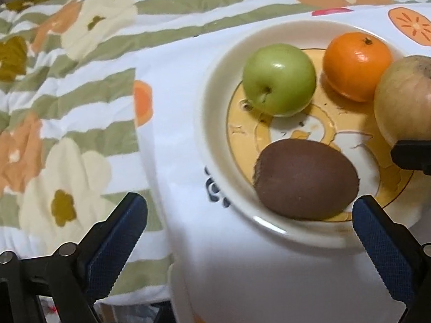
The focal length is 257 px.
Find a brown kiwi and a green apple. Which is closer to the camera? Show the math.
Brown kiwi: pixel (306, 179), depth ~ 13.8 cm
Green apple: pixel (278, 77), depth ~ 16.6 cm
Compare the depths: 13.8 < 16.6
Closer to the camera: brown kiwi
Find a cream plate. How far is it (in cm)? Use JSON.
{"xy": [219, 128], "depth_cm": 18.7}
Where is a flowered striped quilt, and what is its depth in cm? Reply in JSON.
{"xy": [85, 35], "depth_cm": 57.8}
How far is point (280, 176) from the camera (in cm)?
14.3
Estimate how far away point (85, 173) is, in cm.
39.7
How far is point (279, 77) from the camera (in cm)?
16.6
